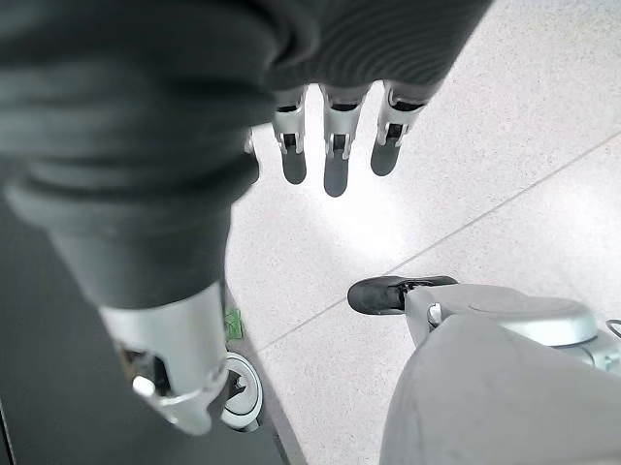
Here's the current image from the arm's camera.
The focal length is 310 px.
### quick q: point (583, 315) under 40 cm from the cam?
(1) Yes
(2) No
1

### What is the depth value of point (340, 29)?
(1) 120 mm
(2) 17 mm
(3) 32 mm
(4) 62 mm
4

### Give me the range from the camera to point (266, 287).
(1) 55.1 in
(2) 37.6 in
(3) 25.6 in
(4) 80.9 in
3

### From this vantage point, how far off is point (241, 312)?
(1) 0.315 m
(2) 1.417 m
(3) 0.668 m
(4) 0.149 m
3

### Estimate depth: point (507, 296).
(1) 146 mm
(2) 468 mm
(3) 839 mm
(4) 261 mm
4

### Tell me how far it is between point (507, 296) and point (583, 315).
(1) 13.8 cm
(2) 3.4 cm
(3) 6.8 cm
3

